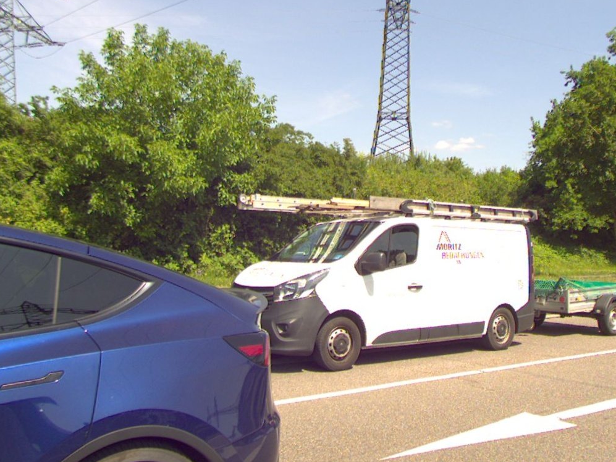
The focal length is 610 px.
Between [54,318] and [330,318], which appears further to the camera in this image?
[330,318]

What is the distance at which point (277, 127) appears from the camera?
2386 centimetres

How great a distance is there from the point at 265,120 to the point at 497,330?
13345mm

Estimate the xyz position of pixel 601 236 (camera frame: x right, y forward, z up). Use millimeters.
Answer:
(17640, 36978, -349)

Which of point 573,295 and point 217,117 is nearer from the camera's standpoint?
point 573,295

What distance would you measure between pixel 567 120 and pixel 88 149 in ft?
50.9

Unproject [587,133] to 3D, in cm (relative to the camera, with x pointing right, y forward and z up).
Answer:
(1011, 2238, 338)

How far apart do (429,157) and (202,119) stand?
2106cm

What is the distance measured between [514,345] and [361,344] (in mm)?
3136

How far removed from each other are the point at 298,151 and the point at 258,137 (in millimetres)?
4782

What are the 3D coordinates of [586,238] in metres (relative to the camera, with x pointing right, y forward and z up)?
(17.44, 38.54, -0.48)

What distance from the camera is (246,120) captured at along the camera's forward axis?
21296 mm

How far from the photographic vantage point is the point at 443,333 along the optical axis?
27.5 feet

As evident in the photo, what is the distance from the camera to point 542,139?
3513 centimetres

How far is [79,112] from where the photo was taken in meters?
19.5

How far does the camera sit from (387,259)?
26.0 ft

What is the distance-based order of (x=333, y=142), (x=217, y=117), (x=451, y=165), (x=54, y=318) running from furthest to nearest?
(x=451, y=165)
(x=333, y=142)
(x=217, y=117)
(x=54, y=318)

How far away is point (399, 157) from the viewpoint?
3665cm

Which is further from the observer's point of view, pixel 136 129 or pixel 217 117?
pixel 136 129

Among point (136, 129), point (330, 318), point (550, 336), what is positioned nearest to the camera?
point (330, 318)

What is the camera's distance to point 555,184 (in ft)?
128

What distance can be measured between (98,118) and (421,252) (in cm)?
1577

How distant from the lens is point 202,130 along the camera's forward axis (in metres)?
18.2
